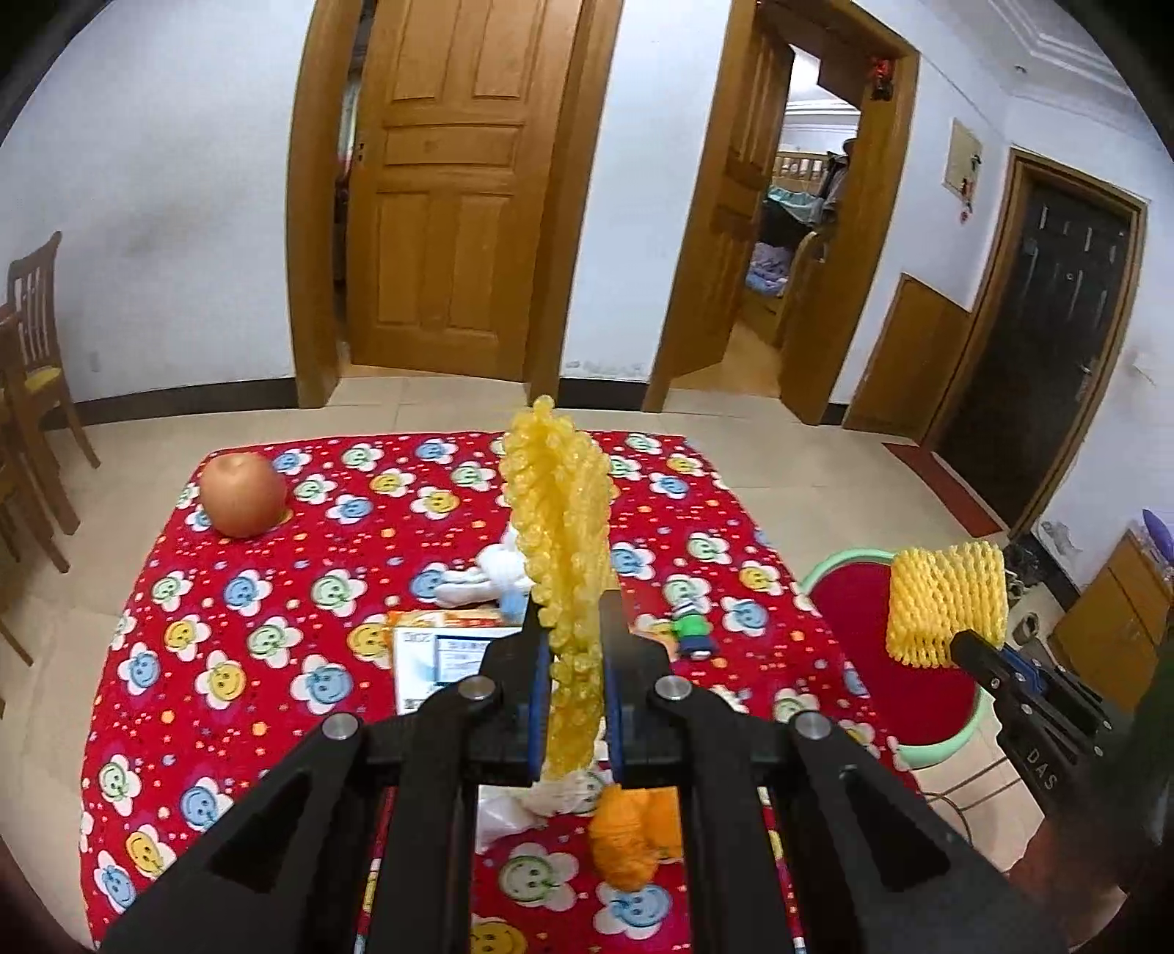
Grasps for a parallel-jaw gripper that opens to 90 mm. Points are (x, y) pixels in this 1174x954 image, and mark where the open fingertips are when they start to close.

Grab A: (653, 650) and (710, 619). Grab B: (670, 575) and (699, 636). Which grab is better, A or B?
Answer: A

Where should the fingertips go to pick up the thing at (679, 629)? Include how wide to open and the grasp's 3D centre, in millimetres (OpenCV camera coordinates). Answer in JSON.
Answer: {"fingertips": [[656, 646], [716, 629]], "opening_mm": 49, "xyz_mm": [72, 103, 287]}

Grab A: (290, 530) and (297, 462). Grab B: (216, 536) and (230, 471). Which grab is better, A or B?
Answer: B

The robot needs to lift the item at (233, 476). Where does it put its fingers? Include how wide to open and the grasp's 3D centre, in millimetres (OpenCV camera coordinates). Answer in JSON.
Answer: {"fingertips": [[200, 521], [286, 470]], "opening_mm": 89, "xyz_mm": [-270, 8, 287]}

